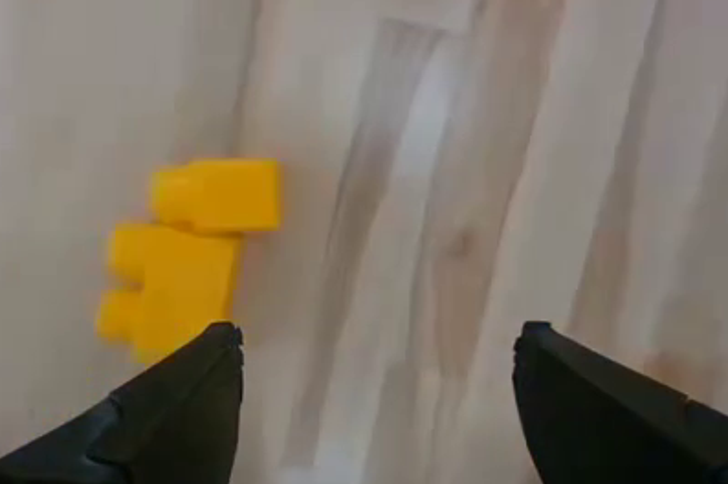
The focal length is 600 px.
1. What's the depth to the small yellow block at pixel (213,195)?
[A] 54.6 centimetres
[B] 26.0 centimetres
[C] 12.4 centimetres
B
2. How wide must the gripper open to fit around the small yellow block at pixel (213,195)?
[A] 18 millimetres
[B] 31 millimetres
B
